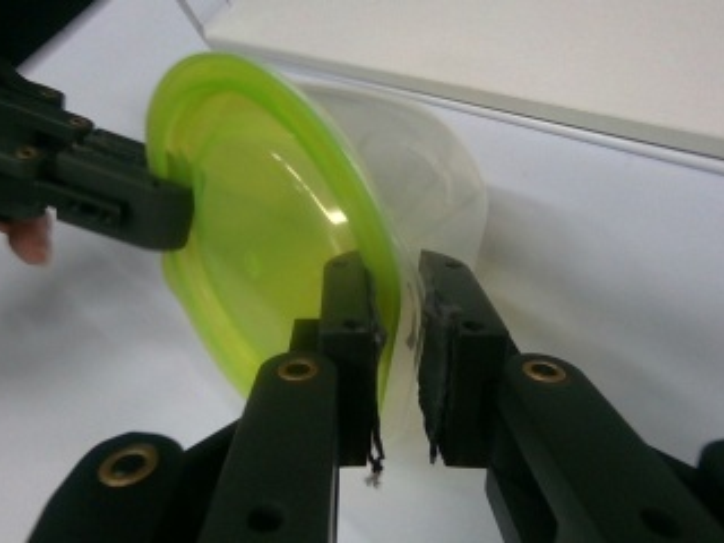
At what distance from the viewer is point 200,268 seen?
5.73 inches

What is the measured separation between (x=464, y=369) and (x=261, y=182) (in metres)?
0.068

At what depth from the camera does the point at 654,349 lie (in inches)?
5.78

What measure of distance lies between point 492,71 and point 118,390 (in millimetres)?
209

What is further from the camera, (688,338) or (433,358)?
(688,338)

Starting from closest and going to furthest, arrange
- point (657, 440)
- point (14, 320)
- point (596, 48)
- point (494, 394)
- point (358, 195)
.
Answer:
point (494, 394) → point (358, 195) → point (657, 440) → point (596, 48) → point (14, 320)

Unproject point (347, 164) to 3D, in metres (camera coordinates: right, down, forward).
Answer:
(-0.003, -0.021, 0.096)

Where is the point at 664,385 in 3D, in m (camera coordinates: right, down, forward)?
(0.085, 0.032, 0.141)

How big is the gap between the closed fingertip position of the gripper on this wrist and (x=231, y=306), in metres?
0.052

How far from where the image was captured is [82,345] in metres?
0.226

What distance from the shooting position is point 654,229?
0.542ft

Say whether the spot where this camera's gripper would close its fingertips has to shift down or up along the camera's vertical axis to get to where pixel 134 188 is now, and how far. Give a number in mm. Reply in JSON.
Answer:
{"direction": "up", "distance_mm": 31}

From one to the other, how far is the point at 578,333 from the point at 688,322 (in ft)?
0.099

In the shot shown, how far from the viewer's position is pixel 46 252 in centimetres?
17.4

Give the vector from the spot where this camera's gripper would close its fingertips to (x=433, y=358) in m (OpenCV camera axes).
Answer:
(0.007, 0.006, -0.030)

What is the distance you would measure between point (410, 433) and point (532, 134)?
128 millimetres

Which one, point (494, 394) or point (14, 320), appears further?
point (14, 320)

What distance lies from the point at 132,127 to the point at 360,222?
0.276 m

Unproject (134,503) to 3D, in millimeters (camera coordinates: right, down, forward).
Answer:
(-23, 23, 48)

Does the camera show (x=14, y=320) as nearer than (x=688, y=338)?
No

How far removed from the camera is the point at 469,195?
17.1cm

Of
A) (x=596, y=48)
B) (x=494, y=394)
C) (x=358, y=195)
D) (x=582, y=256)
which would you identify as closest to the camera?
(x=494, y=394)

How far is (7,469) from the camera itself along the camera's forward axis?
0.204 m

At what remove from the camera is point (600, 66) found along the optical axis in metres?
0.190

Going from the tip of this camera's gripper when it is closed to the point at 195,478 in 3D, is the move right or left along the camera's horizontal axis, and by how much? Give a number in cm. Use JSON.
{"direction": "left", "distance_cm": 2.4}

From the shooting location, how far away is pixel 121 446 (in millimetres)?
56

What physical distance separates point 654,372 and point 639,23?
13.7 cm
